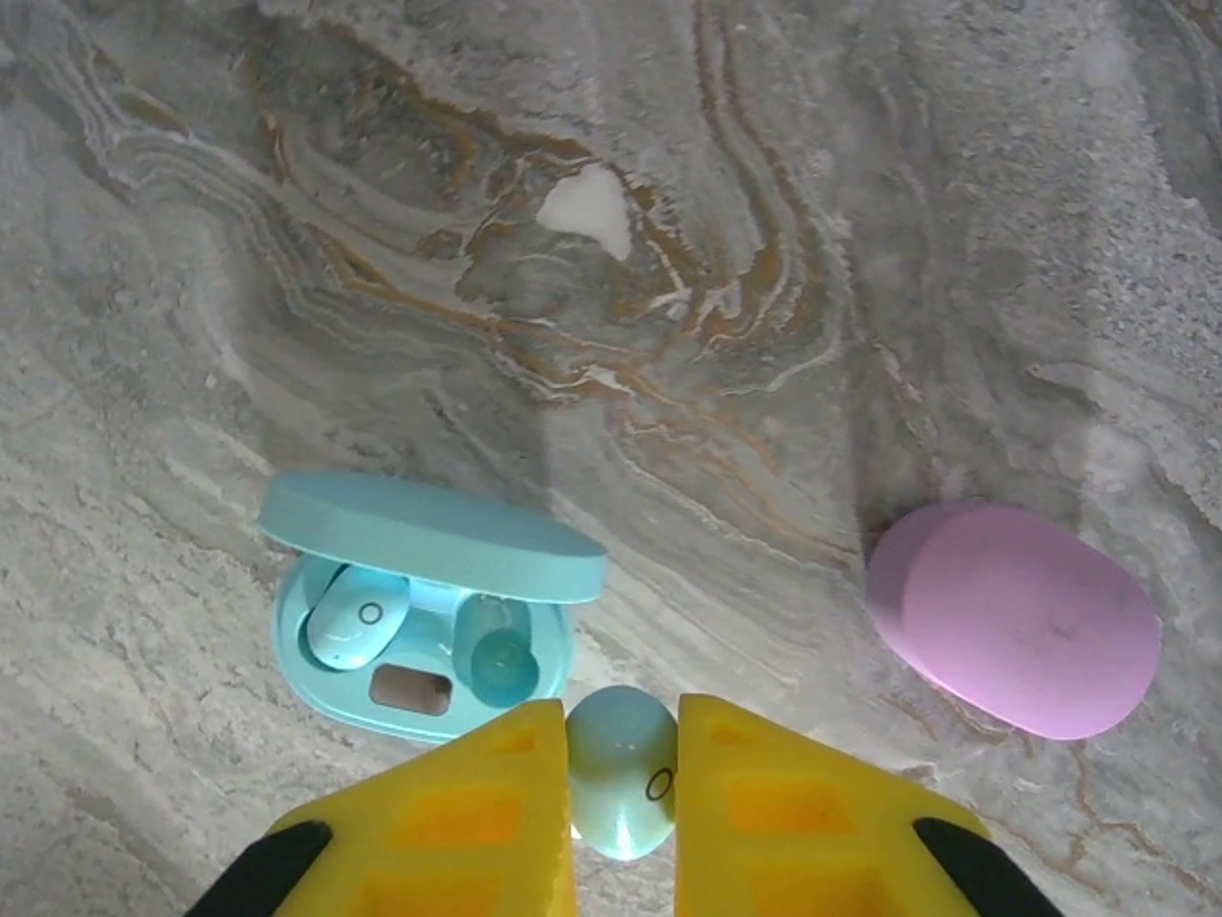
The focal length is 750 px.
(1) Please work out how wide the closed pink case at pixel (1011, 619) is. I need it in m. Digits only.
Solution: 0.041
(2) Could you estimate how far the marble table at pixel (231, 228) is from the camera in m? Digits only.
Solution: 0.157
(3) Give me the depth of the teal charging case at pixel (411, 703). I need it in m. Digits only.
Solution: 0.147
